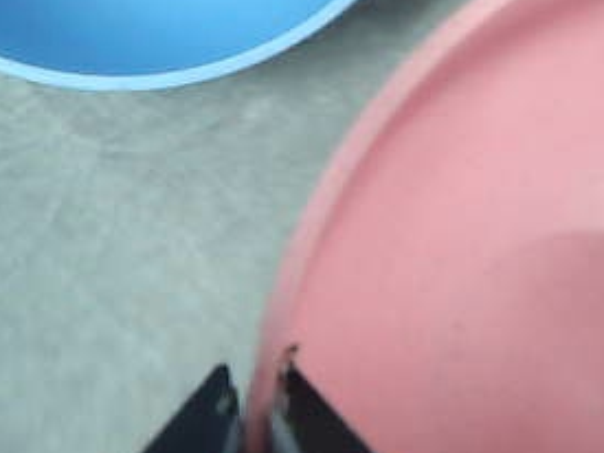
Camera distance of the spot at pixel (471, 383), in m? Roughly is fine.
0.19 m.
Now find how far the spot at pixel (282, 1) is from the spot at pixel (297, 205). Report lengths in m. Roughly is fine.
They're about 0.07 m apart.
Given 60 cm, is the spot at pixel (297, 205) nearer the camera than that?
Yes.
